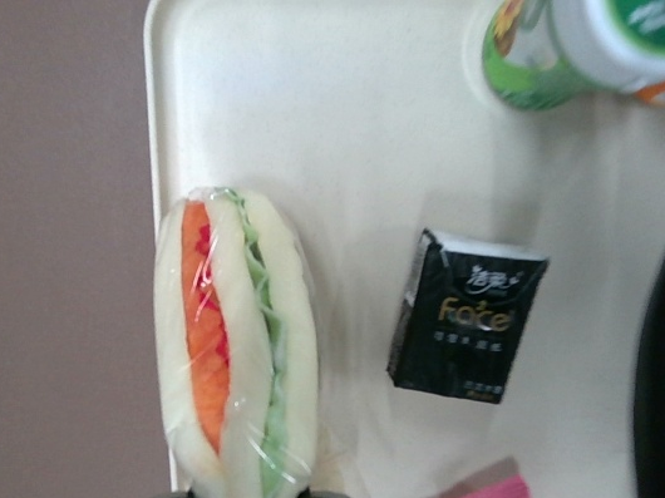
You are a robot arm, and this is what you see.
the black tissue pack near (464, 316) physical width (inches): 2.1
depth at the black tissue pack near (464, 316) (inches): 8.3
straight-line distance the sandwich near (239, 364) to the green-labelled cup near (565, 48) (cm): 13.7
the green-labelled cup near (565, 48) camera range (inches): 5.8
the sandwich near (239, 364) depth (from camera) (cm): 13.1
